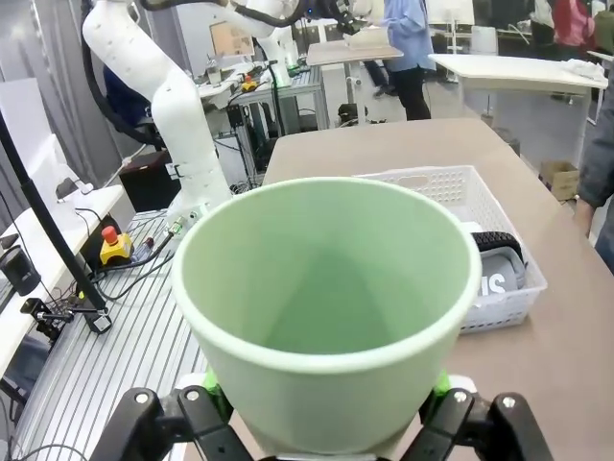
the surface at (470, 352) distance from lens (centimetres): 36.1
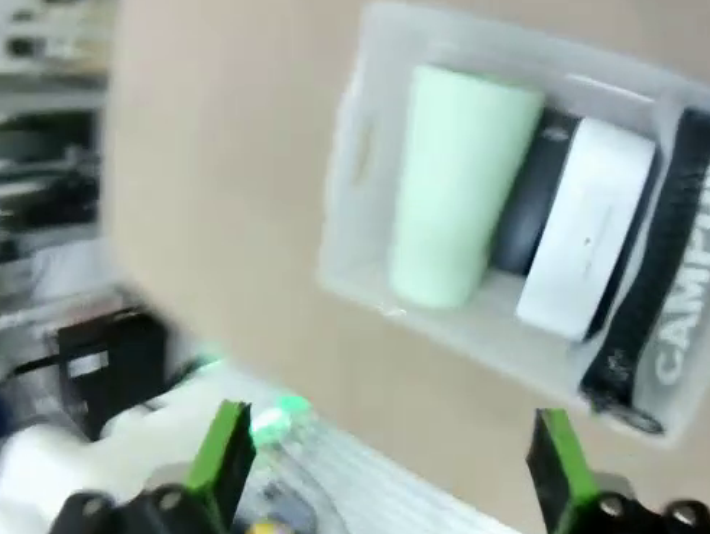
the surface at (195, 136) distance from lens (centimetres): 64.1
